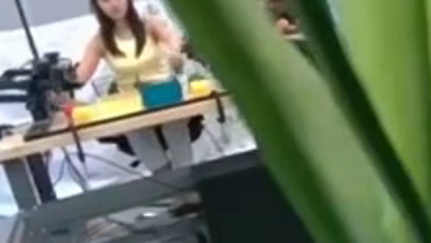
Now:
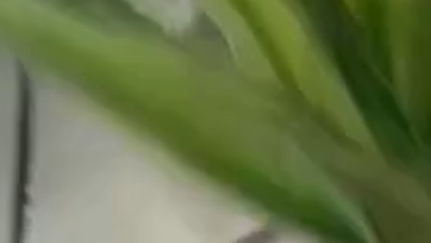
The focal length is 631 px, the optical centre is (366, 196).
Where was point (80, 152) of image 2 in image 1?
out of view
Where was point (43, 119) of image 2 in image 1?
out of view
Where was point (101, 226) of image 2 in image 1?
out of view
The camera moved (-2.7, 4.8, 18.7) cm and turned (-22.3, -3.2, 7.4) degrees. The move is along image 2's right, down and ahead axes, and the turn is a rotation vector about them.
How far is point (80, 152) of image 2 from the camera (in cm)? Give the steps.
In image 1: out of view, so can't triangulate
Depth: about 243.9 cm
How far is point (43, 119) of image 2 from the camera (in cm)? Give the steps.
In image 1: out of view, so can't triangulate
Depth: about 275.4 cm
